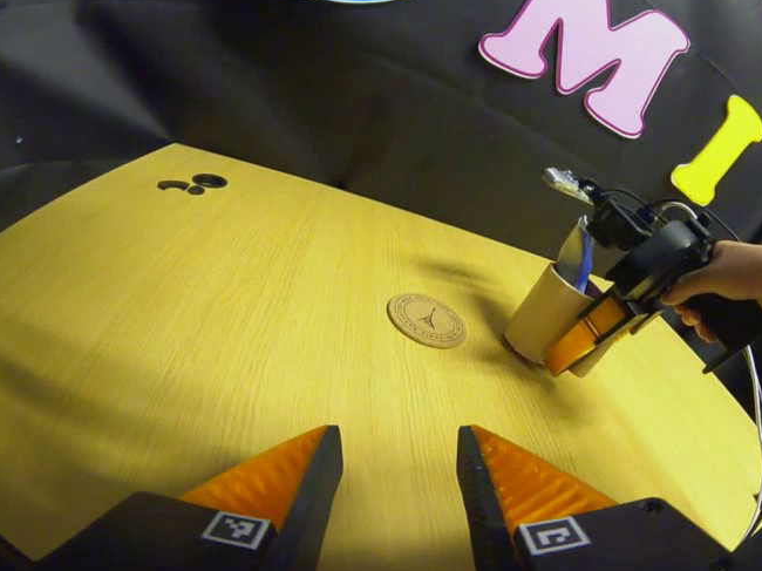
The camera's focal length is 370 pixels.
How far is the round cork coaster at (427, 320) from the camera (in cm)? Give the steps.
Real span ≈ 9.3 cm
Edge pixels: (388, 301), (464, 339)
Span in the image = √((464 - 388)² + (339 - 301)²) = 85 px
Depth = focal length × real span / span in the image = 370 × 9.3 / 85 = 40.5 cm
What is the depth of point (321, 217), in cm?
53.2
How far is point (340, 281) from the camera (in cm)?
40.5
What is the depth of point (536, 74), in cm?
50.1
